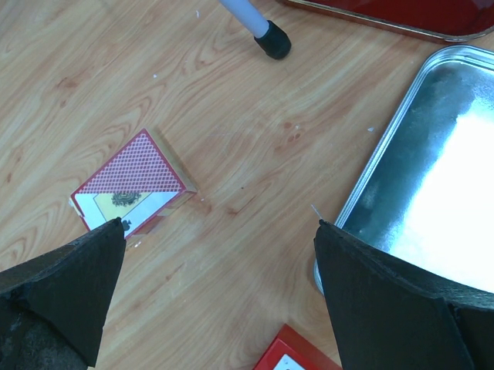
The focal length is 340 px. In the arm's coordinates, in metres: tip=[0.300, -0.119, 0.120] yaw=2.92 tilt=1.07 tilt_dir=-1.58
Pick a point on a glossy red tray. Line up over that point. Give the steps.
Glossy red tray: pixel (451, 21)
Spot straight below the gripper: (269, 231)
Error right in the image ≈ 0.125 m
Error up in the image ≈ 0.139 m
Image right, in the arm's axes = (cos(yaw), sin(yaw)) = (cos(2.92), sin(2.92)) = (-0.976, 0.220)
Image up, in the arm's axes = (-sin(yaw), cos(yaw)) = (-0.220, -0.976)
Move = error right × image right + error up × image up = 0.125 × (-0.976, 0.220) + 0.139 × (-0.220, -0.976) = (-0.153, -0.108) m
Target = tip + move = (0.300, -0.119) + (-0.153, -0.108) = (0.147, -0.227) m
Distance to move = √((-0.153)² + (-0.108)²) = 0.187 m
Already lined up (within 0.02 m)? 0.187 ≥ 0.02, so no
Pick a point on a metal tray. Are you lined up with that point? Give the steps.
Metal tray: pixel (444, 206)
Spot straight below the gripper: (269, 231)
Error right in the image ≈ 0.113 m
Error up in the image ≈ 0.017 m
Image right, in the arm's axes = (cos(yaw), sin(yaw)) = (cos(2.92), sin(2.92)) = (-0.976, 0.220)
Image up, in the arm's axes = (-sin(yaw), cos(yaw)) = (-0.220, -0.976)
Move = error right × image right + error up × image up = 0.113 × (-0.976, 0.220) + 0.017 × (-0.220, -0.976) = (-0.114, 0.008) m
Target = tip + move = (0.300, -0.119) + (-0.114, 0.008) = (0.186, -0.111) m
Distance to move = √((-0.114)² + 0.008²) = 0.114 m
Lined up (within 0.02 m)? 0.114 ≥ 0.02, so no
